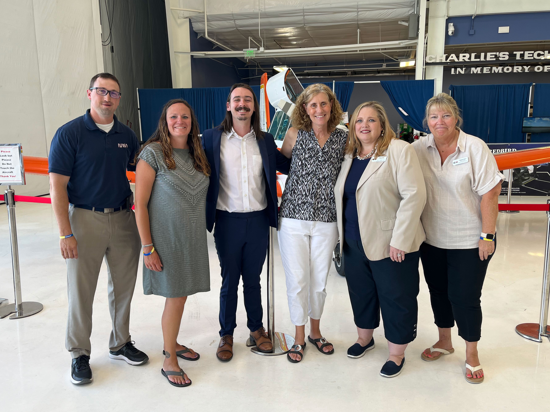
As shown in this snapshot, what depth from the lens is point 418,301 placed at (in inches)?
124

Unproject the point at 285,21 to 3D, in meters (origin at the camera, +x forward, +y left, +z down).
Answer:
(11.37, -0.30, -5.27)

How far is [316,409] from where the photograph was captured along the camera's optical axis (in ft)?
5.98

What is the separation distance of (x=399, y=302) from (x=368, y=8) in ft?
34.3

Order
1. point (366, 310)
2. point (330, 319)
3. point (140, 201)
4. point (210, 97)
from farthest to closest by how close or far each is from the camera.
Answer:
point (210, 97) > point (330, 319) > point (366, 310) > point (140, 201)

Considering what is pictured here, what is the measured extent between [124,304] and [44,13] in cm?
923

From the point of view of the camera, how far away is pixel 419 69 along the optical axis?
33.7ft

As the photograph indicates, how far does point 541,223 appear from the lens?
5.81m

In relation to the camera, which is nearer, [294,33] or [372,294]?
[372,294]

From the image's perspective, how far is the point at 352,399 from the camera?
190 cm

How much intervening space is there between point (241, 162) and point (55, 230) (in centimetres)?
450

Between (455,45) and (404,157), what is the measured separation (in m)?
11.0

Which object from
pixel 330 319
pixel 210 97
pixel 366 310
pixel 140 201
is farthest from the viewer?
pixel 210 97

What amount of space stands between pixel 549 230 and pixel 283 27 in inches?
433

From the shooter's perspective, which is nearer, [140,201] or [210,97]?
[140,201]

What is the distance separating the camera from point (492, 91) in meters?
10.8

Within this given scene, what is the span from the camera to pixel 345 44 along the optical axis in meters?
15.6

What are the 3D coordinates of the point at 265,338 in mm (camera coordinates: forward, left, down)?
(2369, 58, 788)

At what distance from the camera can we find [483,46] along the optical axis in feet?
44.2

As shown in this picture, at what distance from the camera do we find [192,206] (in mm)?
1956

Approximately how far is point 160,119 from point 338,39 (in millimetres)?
14362

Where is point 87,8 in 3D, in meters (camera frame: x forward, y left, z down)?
(9.76, 4.64, -4.89)

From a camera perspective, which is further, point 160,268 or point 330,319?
point 330,319
